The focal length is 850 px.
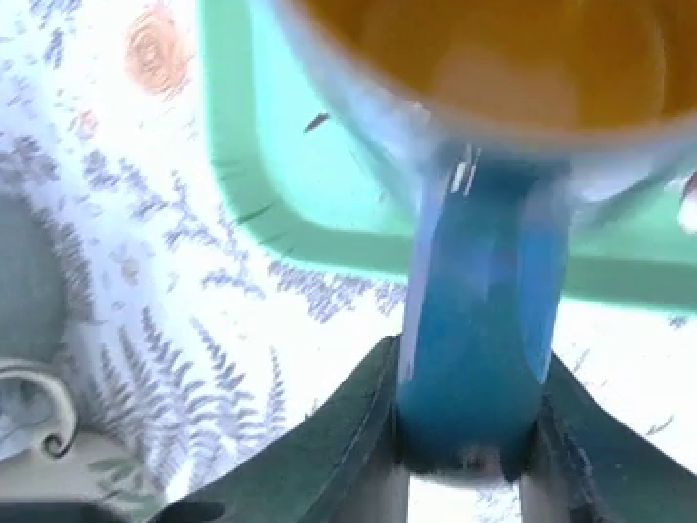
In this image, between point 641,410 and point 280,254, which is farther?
point 280,254

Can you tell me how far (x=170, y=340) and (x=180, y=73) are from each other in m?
0.114

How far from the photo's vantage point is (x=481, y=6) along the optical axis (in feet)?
0.480

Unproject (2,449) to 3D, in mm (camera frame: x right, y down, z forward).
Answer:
(-178, 98, 470)

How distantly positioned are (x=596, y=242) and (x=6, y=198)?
0.947ft

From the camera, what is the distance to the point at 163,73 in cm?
34.8

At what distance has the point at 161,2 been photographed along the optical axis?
342 mm

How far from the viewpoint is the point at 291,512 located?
0.076 m

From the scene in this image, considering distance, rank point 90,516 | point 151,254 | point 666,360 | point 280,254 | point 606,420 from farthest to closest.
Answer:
point 151,254 → point 280,254 → point 666,360 → point 606,420 → point 90,516

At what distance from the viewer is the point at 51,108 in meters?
0.394

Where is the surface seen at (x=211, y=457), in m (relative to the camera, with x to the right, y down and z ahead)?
(-0.057, 0.085, 0.378)

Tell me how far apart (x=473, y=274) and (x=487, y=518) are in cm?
21.6

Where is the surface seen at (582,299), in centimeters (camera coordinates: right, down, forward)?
(7.0, 1.1, 24.5)

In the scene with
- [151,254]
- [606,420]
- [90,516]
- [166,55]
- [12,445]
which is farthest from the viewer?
[12,445]

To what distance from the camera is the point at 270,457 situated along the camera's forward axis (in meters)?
0.094

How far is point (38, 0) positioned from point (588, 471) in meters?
0.365

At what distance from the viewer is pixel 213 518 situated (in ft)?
0.247

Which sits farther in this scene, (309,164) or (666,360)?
(309,164)

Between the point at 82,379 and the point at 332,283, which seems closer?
the point at 332,283

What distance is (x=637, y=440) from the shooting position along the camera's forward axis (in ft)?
0.305

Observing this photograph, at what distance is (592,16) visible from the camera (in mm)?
144

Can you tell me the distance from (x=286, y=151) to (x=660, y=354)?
15.1cm

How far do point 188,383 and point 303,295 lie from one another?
8.1 centimetres
